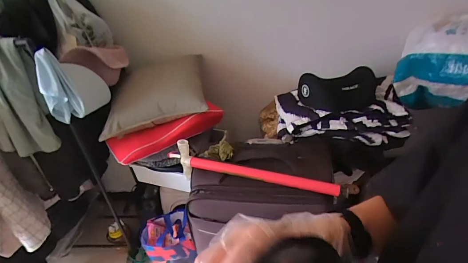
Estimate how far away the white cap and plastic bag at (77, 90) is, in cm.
88.9
